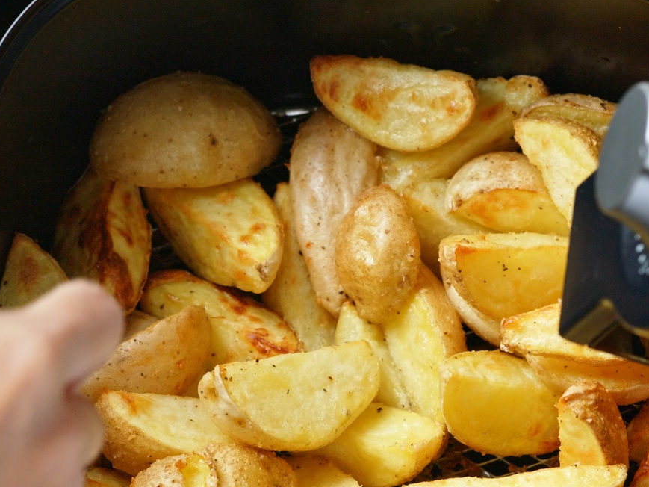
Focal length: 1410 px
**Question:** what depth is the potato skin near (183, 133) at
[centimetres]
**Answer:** 49.2 cm.

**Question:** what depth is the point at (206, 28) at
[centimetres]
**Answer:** 50.3 cm.

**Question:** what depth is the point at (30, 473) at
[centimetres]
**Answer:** 25.7 cm.

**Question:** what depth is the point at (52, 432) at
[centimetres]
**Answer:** 26.1 cm.

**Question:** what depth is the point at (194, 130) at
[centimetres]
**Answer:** 49.2 cm.

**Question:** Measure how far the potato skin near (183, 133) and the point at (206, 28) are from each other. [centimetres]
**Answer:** About 4.2 cm apart.

